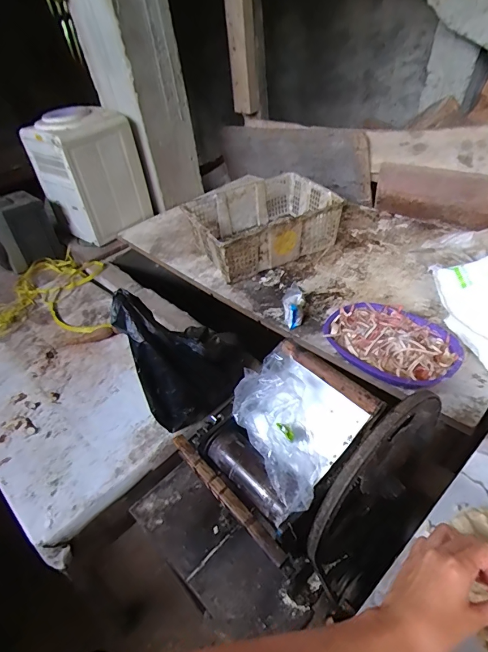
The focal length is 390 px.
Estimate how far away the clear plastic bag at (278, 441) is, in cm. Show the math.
Endpoints: (271, 353), (307, 510)
Real size ≈ 22.2 cm
Apparent size = √((307 - 271)² + (510 - 353)²) = 161 px
Depth = focal length · real size / apparent size = 390 · 22.2 / 161 = 53.8 cm
